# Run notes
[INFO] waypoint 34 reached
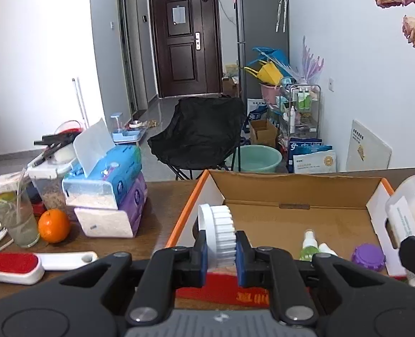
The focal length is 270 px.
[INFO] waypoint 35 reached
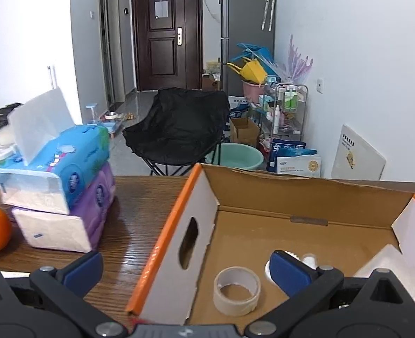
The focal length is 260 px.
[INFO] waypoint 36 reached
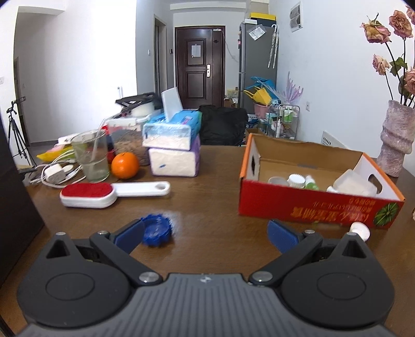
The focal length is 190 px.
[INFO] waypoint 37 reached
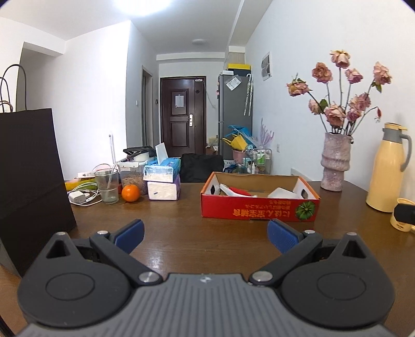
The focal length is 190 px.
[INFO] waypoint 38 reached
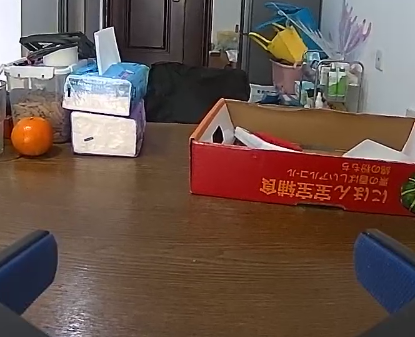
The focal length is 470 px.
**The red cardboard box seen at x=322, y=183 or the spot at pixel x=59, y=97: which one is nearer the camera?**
red cardboard box seen at x=322, y=183

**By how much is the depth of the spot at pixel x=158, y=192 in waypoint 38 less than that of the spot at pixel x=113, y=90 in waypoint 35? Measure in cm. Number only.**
291.2

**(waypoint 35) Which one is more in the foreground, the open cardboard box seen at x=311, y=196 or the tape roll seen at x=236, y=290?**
tape roll

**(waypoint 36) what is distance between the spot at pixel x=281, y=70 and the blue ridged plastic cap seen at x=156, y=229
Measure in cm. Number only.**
281.6

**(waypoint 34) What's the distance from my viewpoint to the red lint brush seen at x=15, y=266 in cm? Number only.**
33.8

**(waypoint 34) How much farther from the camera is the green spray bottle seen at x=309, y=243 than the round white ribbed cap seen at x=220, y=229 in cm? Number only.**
22.4

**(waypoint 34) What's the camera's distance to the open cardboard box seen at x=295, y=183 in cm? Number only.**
45.6

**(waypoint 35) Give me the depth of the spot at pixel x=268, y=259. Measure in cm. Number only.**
29.3

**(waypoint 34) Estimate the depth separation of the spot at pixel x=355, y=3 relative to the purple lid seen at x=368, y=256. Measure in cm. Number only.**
78.5

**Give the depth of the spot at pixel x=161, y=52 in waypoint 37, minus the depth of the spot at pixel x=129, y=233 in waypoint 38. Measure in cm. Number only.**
350.8

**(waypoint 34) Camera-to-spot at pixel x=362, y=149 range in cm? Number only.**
127.2

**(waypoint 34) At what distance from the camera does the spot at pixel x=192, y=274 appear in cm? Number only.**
9.3

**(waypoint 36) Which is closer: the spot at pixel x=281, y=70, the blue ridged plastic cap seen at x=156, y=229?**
blue ridged plastic cap seen at x=156, y=229

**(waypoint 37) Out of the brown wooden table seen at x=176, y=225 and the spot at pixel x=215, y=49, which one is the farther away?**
spot at pixel x=215, y=49

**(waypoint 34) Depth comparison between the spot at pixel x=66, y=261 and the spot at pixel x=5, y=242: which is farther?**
spot at pixel x=5, y=242

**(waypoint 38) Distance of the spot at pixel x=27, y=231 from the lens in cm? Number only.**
47.8

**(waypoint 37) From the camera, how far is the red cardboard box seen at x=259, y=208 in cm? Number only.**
49.7

